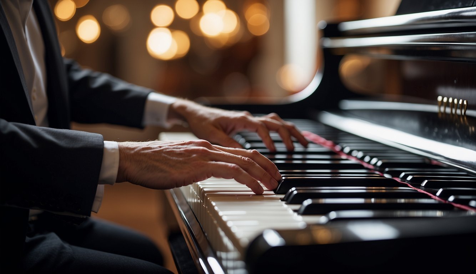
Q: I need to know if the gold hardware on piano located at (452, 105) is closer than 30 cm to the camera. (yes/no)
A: No
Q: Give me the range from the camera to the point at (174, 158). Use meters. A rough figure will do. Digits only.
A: 0.47
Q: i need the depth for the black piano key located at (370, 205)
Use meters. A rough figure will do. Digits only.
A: 0.43
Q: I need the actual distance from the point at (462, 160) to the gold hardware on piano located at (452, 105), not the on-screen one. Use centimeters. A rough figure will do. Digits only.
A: 6
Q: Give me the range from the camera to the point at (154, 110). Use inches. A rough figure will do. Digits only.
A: 28
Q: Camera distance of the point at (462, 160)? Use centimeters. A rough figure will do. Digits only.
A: 51
